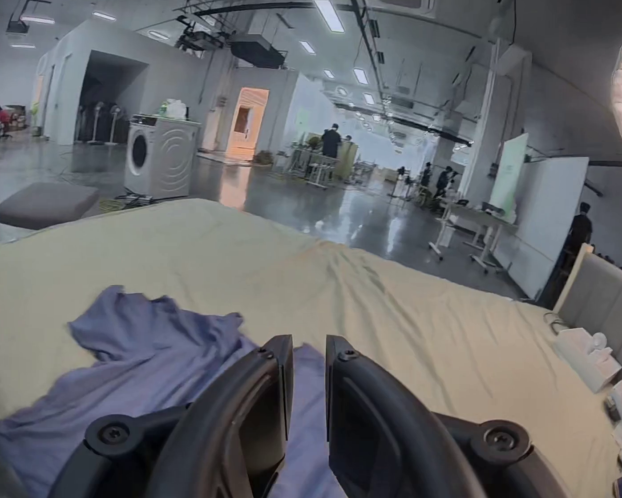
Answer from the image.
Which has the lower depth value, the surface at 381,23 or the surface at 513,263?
The surface at 513,263
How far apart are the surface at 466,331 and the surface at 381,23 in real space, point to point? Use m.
7.57 m
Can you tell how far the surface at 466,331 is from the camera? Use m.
0.63 m
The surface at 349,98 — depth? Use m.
6.77 m
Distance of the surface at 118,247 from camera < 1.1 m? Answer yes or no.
Yes
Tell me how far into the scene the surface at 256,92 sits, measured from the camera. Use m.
6.61 m
